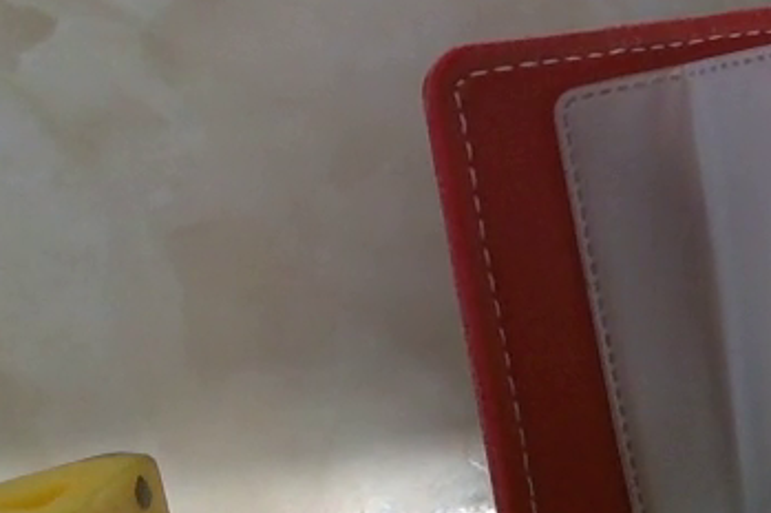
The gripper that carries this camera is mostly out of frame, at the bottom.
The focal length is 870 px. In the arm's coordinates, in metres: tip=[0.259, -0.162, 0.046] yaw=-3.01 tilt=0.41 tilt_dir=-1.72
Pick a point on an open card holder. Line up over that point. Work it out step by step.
Open card holder: pixel (498, 312)
Spot straight below the gripper: (483, 420)
Error right in the picture ≈ 0.002 m
Error up in the picture ≈ 0.016 m
Picture right, in the arm's axes = (cos(yaw), sin(yaw)) = (cos(-3.01), sin(-3.01)) = (-0.991, -0.131)
Picture up, in the arm's axes = (-sin(yaw), cos(yaw)) = (0.131, -0.991)
Move = error right × picture right + error up × picture up = 0.002 × (-0.991, -0.131) + 0.016 × (0.131, -0.991) = (0.000, -0.016) m
Goal = tip + move = (0.259, -0.162) + (0.000, -0.016) = (0.259, -0.178) m
Distance to move = √(0.000² + (-0.016)²) = 0.016 m
Lined up to begin with (within 0.02 m)? 0.016 < 0.02, so yes
